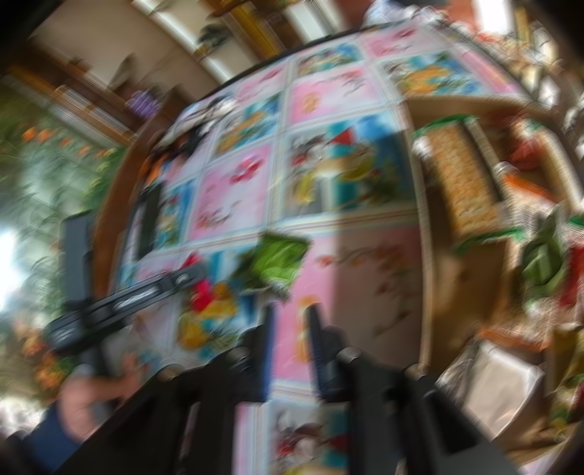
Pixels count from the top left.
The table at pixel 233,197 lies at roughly 27.1 centimeters from the camera.
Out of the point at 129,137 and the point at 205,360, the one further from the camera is the point at 129,137.
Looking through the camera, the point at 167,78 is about 110.7 centimeters away.
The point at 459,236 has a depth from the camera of 10.6 centimeters.
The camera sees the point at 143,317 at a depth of 30.2 centimeters.
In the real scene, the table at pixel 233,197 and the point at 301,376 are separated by 21.7 centimeters, point to point.
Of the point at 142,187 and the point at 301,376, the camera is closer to the point at 301,376.
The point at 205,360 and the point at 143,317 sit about 17.1 centimeters from each other.
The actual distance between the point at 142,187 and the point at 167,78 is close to 140.3 centimeters.
